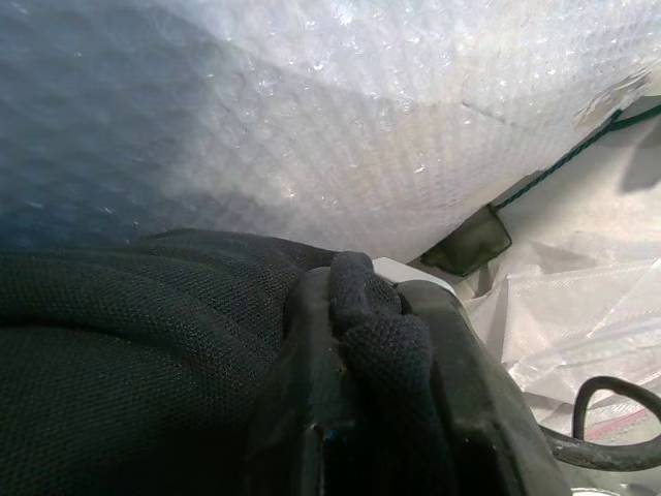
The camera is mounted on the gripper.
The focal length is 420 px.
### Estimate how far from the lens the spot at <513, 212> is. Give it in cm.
That's 44.6cm.

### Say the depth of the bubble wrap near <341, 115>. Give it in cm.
The depth is 13.1cm.

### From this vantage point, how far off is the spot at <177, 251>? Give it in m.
Roughly 0.103m from the viewpoint.

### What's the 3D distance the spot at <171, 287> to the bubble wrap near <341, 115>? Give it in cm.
~7.6cm

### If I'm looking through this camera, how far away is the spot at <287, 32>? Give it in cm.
9.9cm or so.

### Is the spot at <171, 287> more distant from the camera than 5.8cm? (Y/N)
Y.

